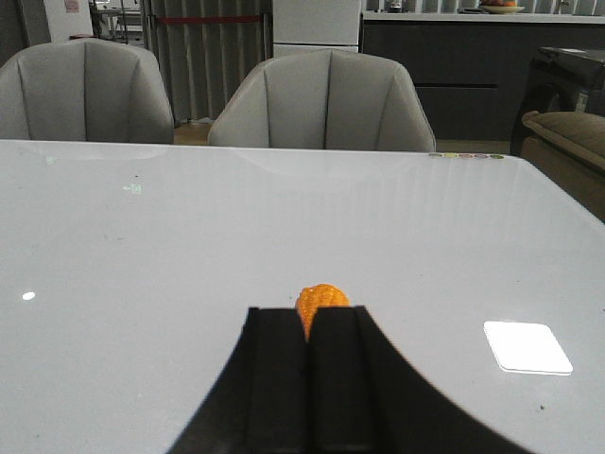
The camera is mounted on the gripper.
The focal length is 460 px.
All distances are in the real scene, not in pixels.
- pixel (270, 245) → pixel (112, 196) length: 10.9 in
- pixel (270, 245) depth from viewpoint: 21.4 in
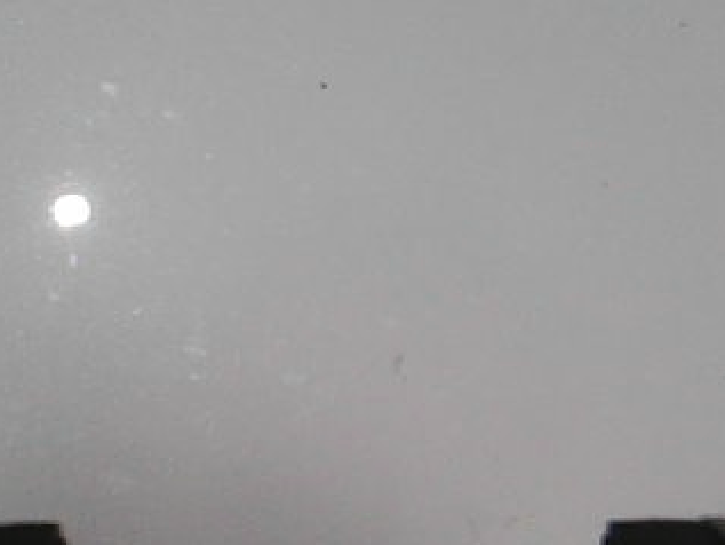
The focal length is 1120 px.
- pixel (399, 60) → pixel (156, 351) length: 5.8 in
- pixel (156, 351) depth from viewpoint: 14.2 in
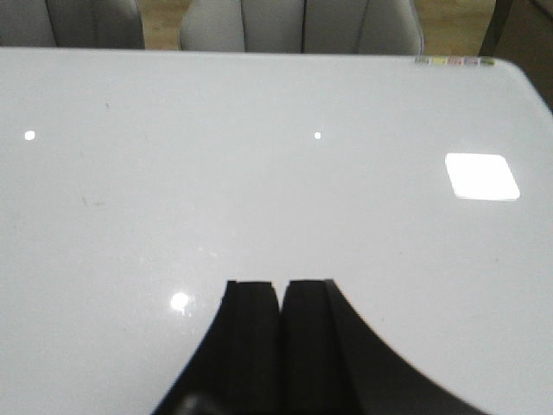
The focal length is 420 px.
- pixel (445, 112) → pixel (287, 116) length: 9.3 in
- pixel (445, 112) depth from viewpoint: 25.2 in
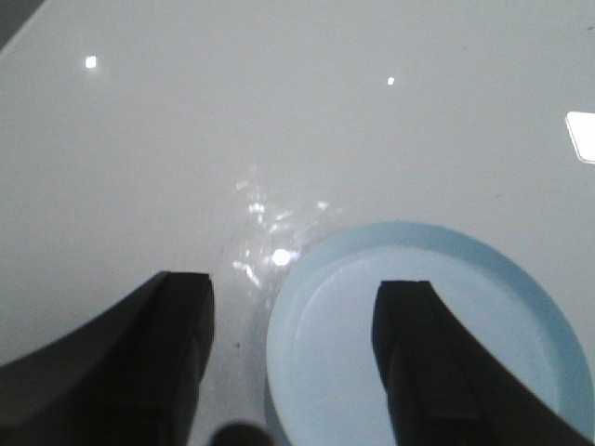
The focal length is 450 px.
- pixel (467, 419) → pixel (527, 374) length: 9.9 in
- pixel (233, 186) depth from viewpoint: 14.3 in
